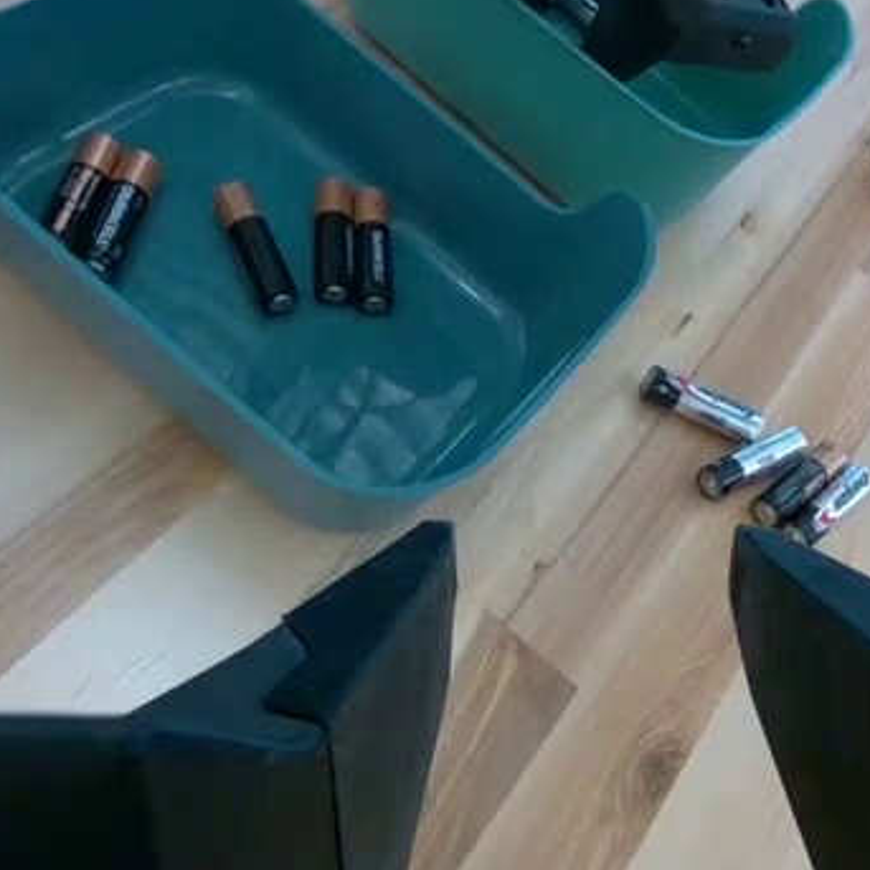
**Would moving the gripper 0.3 m in its pointing direction leave it still before the silvery-grey battery at pixel (762, 457)? (Y/N)**
N

**how far from the teal bin at pixel (176, 51) are the gripper tips right now**
0.282 m

**how far left or right do the fingers have to go to be in line with the silvery-grey battery at pixel (762, 457)**
Right by 0.081 m

